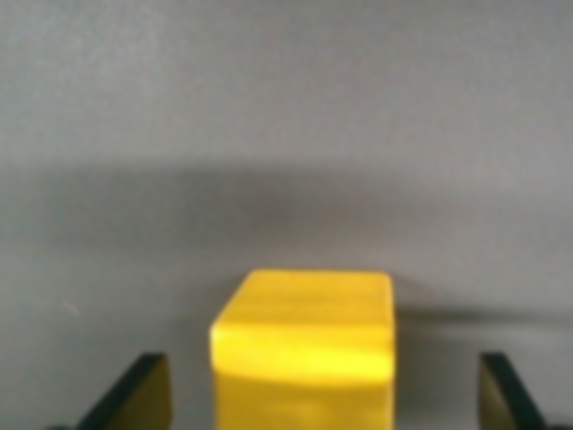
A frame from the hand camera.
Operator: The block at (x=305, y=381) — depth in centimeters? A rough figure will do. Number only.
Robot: 14
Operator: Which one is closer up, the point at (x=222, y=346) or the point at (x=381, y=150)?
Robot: point at (x=222, y=346)
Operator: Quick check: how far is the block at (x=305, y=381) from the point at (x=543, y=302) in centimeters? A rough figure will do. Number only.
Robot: 9
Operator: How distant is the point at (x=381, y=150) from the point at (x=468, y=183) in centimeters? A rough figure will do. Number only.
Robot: 3
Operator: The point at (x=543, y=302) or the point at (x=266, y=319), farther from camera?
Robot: point at (x=543, y=302)
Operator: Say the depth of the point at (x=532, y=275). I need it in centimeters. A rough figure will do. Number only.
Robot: 18
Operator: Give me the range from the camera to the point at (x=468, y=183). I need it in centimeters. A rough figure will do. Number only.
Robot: 17
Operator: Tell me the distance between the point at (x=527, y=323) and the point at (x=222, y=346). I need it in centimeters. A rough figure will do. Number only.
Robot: 11
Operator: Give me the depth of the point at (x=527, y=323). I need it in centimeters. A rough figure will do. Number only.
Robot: 18
